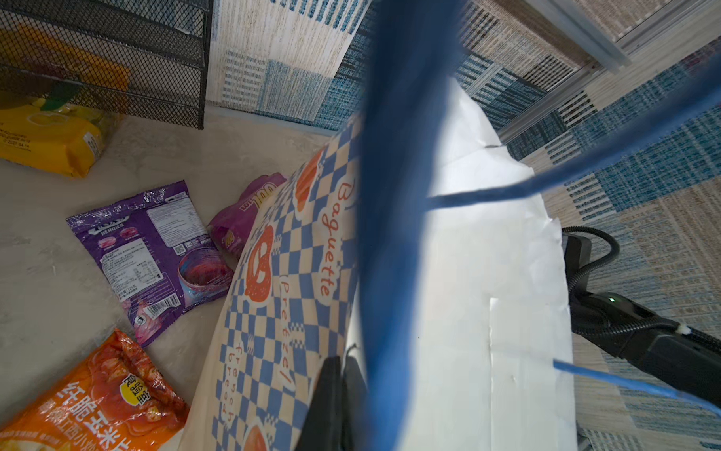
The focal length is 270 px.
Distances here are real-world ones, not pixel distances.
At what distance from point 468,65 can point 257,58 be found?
0.44 m

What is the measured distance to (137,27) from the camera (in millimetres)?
332

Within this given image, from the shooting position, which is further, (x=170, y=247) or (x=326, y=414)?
(x=170, y=247)

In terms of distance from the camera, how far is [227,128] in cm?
47.4

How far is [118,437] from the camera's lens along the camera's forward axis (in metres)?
0.25

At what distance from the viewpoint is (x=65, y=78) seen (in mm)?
305

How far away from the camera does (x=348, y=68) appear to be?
0.52 m

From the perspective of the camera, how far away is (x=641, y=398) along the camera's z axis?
61.0 centimetres

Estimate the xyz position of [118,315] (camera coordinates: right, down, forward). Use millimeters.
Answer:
(-296, 104, 303)

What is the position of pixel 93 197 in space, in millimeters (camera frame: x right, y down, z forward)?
(-362, -35, 329)

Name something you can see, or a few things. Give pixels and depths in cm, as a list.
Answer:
- yellow packet (36, 142): 26.9 cm

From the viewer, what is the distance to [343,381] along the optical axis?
0.266 feet

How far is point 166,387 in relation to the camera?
0.29 meters

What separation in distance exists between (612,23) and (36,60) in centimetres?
97.1

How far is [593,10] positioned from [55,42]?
0.89m

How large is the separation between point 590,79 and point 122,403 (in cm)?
101.6

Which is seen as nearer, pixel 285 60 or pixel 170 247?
pixel 170 247

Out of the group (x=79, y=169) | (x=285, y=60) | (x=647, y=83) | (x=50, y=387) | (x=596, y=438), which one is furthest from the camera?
(x=596, y=438)
